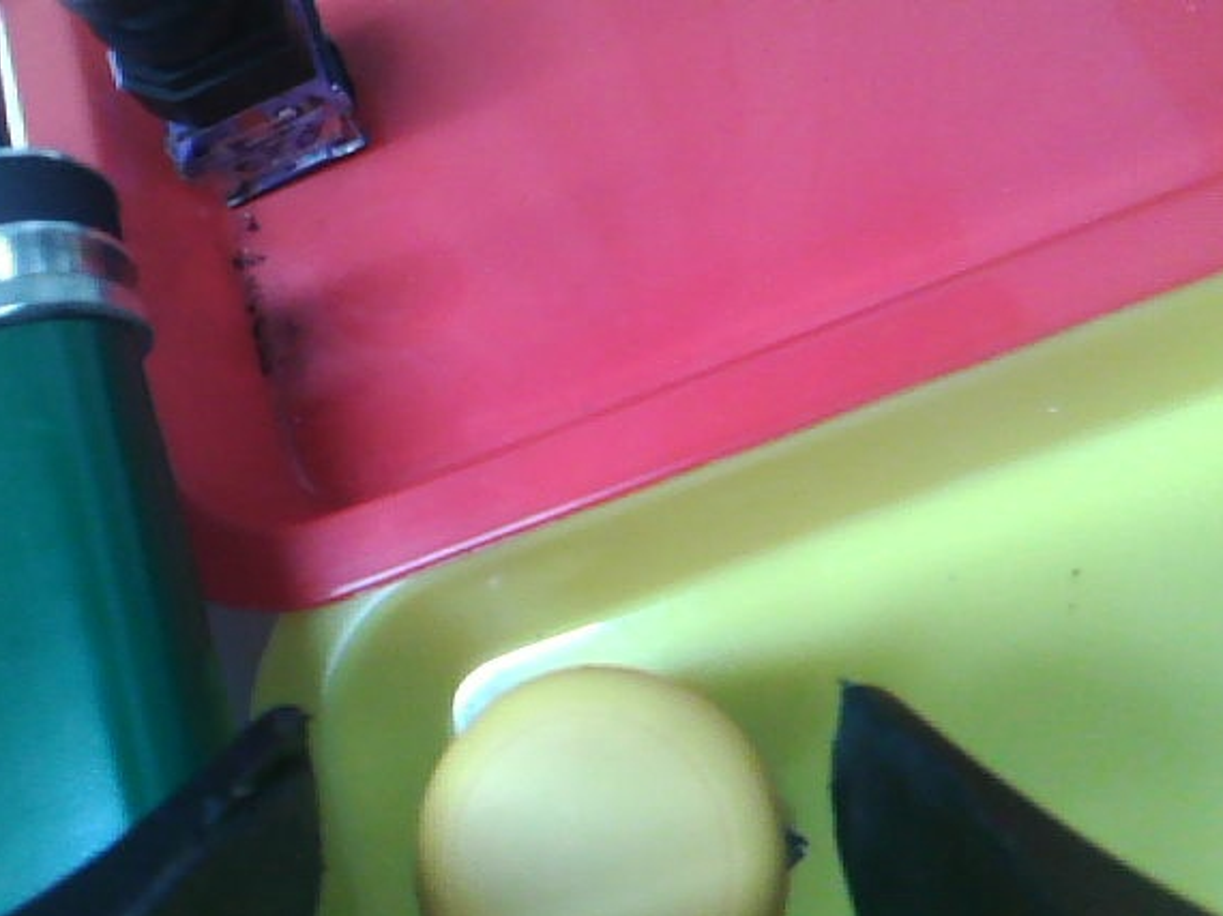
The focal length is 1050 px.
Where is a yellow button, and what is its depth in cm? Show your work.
Location: (606, 846)
Endpoints: (419, 848), (797, 848)
Size in the image = 797 - 419 = 378 px
Real size ≈ 3.9 cm
Depth = focal length * real size / size in the image = 1050 * 3.9 / 378 = 10.8 cm
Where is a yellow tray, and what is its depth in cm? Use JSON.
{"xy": [1000, 644], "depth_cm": 18.0}
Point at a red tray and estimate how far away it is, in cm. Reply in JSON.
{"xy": [743, 239], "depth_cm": 20.7}
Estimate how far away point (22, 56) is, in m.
0.21
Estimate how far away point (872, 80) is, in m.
0.21
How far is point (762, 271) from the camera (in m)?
0.20
